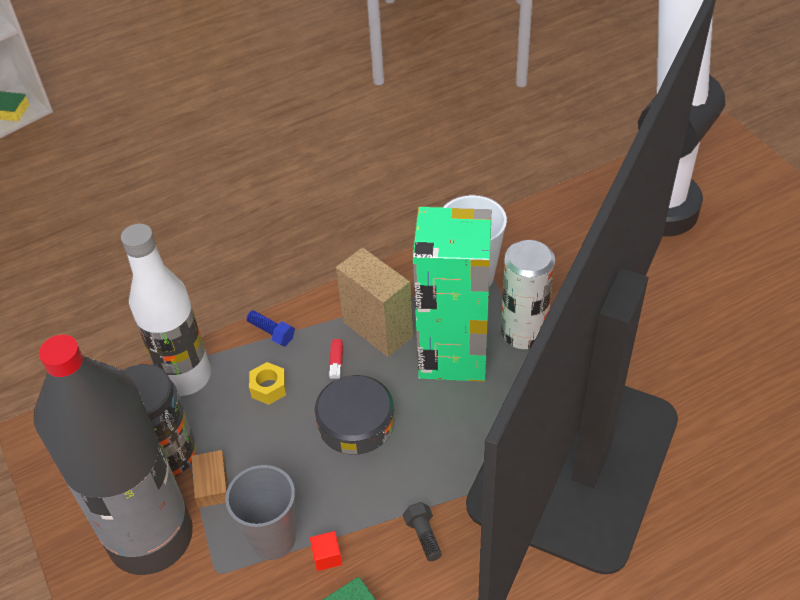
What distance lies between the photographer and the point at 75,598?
99.0cm

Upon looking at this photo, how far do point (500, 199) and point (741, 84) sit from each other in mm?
767

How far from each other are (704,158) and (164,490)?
33.04 inches

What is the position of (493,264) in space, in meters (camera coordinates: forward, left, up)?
(1.190, -0.110, 0.042)

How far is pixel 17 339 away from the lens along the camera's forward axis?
218.8 centimetres

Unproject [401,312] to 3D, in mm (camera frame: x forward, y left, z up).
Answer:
(1129, -2, -14)

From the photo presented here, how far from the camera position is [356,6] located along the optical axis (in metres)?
2.94

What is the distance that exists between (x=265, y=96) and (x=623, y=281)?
1.99 m

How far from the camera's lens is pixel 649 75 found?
2680 millimetres

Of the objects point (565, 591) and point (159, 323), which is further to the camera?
point (159, 323)

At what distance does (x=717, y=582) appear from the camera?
3.193 ft

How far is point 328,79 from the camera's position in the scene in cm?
272.7

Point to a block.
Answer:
(209, 478)

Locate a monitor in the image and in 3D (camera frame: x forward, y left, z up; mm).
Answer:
(590, 375), at (899, -169, -67)

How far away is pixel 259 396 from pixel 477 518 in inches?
11.06

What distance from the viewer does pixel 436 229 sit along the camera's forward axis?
1009 millimetres

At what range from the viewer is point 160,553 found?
98.3cm

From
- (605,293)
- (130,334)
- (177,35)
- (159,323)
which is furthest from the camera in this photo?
(177,35)

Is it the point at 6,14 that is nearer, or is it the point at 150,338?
the point at 150,338
